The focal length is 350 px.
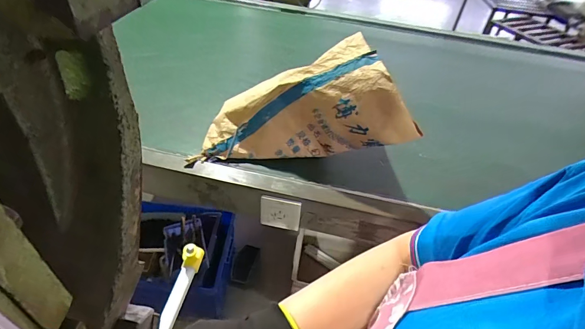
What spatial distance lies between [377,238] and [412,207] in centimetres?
10.4

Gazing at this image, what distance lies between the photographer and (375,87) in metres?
0.70

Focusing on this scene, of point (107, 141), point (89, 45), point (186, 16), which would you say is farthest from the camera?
point (186, 16)

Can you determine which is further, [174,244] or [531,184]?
[174,244]

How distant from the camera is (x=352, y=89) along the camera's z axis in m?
0.72

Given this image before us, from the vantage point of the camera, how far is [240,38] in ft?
4.41

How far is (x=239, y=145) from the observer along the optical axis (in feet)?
2.69

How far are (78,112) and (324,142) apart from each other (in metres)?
0.70

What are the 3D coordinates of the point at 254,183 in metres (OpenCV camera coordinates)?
(-0.083, 0.041, 0.769)

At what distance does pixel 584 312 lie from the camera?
14.9 centimetres

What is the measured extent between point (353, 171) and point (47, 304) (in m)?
0.79

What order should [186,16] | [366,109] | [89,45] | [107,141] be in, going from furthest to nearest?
[186,16], [366,109], [107,141], [89,45]

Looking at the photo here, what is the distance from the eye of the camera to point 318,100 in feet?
2.48

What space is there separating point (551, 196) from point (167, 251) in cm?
123.9

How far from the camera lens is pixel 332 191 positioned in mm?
767

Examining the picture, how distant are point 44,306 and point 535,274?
0.785ft

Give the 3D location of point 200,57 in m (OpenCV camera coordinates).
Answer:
(-0.304, -0.355, 1.165)

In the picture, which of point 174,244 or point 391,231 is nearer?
point 391,231

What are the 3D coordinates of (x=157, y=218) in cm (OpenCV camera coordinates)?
(-57.0, 22.7, 147.8)

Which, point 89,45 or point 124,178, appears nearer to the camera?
point 89,45

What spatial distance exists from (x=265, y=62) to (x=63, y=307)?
1.37 meters

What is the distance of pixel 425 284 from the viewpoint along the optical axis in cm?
23.6

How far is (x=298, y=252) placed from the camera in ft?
4.42
